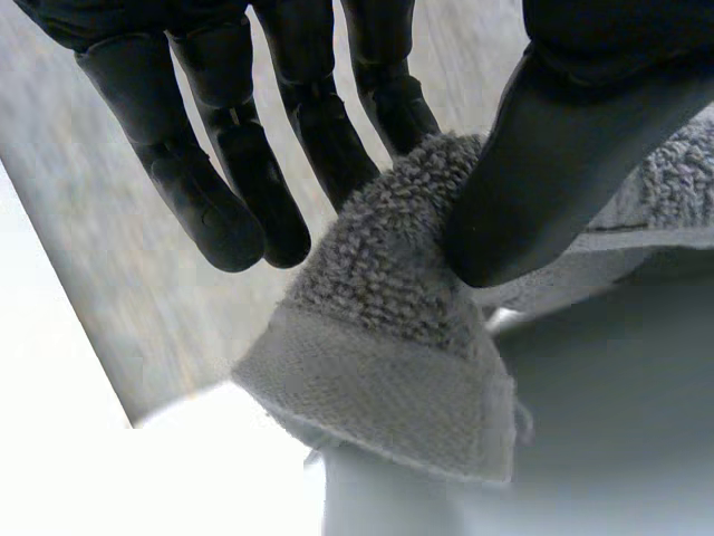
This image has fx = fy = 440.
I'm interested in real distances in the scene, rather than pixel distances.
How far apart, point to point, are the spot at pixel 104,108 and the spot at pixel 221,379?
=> 37.4 cm.
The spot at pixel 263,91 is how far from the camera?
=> 54.9 cm.
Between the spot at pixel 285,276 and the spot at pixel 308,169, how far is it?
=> 14.5 cm.
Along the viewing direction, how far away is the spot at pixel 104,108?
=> 52.9 cm.
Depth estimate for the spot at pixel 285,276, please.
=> 59.0 cm.
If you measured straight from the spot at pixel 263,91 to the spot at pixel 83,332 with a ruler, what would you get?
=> 38.2 cm.
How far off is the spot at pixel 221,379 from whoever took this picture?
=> 60.0 cm.
